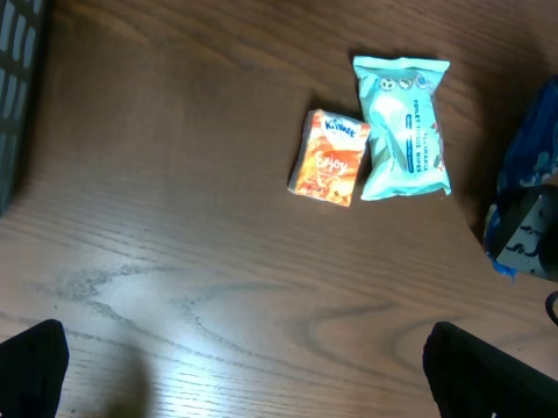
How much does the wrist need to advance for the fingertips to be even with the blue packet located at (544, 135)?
26.0 cm forward.
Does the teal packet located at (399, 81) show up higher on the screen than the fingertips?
Yes.
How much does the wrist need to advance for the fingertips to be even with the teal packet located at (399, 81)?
25.5 cm forward.
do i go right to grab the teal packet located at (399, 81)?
Yes.
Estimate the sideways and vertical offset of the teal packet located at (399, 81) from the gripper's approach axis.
12.8 cm right, then 3.1 cm up.
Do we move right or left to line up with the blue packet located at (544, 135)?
Right!
